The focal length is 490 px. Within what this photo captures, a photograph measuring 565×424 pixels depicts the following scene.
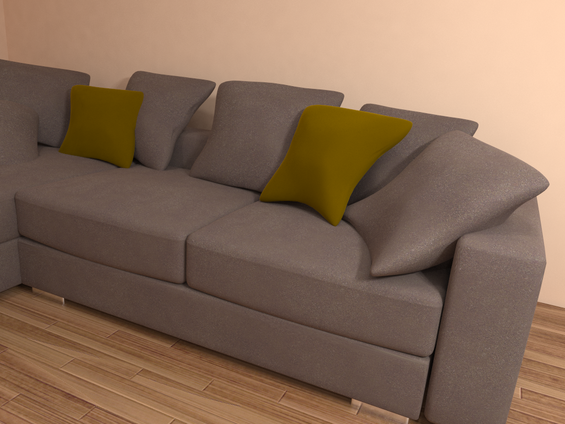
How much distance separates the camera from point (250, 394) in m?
1.91

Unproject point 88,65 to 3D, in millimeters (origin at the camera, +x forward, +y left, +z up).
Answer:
(3828, 1517, 1142)

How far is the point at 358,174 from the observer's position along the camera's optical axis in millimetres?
2136

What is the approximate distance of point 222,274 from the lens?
6.37 ft

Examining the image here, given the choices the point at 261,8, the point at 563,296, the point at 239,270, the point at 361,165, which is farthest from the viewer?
the point at 261,8

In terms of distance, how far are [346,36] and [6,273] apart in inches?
89.6

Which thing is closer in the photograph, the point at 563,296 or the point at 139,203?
the point at 139,203

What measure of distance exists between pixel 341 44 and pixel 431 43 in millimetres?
526

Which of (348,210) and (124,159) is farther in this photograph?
(124,159)

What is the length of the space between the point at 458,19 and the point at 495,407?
2014 mm

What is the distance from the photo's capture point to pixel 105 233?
2.15 meters

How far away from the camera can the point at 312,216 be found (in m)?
2.22

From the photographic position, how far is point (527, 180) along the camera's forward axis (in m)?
1.54

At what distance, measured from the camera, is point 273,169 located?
2523mm

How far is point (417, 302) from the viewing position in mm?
1635

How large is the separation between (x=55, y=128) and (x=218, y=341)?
6.69 feet

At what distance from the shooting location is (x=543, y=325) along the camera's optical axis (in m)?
2.60

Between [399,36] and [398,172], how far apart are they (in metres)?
1.03

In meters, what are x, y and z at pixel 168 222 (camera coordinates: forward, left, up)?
(2.08, 0.49, -0.05)

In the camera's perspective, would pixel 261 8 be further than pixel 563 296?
Yes

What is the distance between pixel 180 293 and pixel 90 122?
1.48 metres

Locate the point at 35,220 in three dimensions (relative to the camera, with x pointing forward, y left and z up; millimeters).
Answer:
(2333, 1177, -38)

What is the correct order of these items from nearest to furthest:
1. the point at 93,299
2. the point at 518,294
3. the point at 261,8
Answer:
1. the point at 518,294
2. the point at 93,299
3. the point at 261,8
